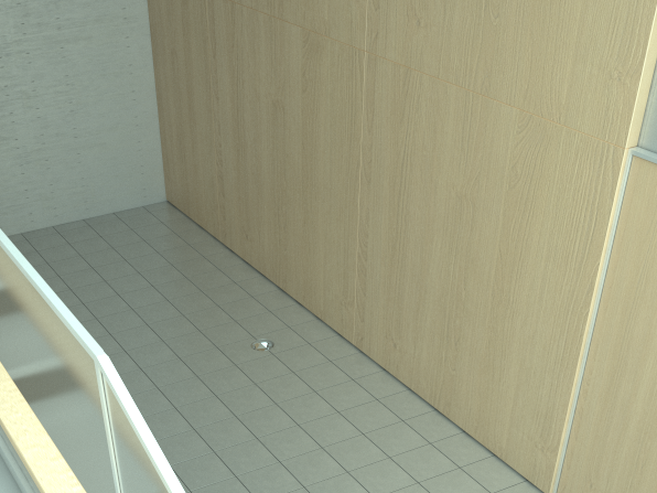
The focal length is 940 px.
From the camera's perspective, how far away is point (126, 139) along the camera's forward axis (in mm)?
9943

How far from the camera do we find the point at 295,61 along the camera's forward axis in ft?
24.6

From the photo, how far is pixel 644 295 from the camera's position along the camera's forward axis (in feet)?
16.3

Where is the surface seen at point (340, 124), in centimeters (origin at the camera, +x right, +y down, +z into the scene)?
(7, -78, 713)

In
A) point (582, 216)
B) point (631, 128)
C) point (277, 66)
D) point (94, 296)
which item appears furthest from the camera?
point (94, 296)

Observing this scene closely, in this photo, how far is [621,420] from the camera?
5173 mm

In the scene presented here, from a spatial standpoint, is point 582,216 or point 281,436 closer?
point 582,216

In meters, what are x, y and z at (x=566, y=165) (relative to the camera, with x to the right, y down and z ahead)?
(1.19, -0.36, 5.29)

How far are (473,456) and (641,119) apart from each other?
2248 millimetres

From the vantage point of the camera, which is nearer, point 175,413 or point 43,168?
point 175,413

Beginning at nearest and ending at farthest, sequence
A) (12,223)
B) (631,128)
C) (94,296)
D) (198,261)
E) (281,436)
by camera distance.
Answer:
(631,128)
(281,436)
(94,296)
(198,261)
(12,223)

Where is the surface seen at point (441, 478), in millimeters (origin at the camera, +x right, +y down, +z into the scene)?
(735, 1401, 5905)

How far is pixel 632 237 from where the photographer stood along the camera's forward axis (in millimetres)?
4994

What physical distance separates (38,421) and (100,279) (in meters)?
6.62

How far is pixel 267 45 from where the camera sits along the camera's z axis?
25.7ft

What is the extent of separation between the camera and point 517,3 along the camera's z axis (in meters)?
5.47

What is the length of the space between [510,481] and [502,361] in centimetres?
74

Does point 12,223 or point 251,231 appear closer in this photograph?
point 251,231

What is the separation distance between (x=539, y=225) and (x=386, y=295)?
1.68m

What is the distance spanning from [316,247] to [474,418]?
210 cm

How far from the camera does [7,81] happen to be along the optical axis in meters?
9.18

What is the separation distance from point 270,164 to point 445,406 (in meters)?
2.65

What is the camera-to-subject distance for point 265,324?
7832mm
